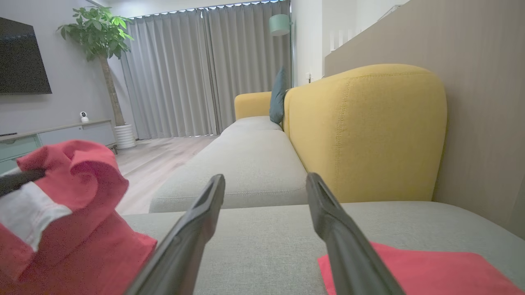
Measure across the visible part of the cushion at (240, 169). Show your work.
Real size ≈ 51.3 cm
Edges: (173, 173), (302, 166)
Size in pixels = √((302 − 173)² + (173 − 166)²) = 129 px
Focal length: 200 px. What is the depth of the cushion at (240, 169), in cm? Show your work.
Depth = focal length × real size / size in pixels = 200 × 51.3 / 129 = 79.5 cm
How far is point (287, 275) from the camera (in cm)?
26.9
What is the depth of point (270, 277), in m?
0.267
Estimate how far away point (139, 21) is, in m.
3.291
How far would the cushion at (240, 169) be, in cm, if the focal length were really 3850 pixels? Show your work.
Depth = focal length × real size / size in pixels = 3850 × 51.3 / 129 = 1531.0 cm
